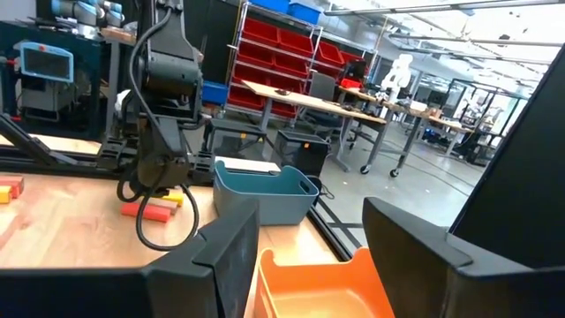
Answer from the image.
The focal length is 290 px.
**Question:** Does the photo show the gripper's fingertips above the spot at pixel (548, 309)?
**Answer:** yes

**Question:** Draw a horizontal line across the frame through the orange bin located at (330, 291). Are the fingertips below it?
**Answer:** no

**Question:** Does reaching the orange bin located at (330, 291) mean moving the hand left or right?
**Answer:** right

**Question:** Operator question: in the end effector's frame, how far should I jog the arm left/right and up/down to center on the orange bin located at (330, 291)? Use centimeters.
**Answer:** right by 5.9 / down by 28.0

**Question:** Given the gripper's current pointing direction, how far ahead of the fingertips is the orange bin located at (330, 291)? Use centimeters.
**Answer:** 23.7

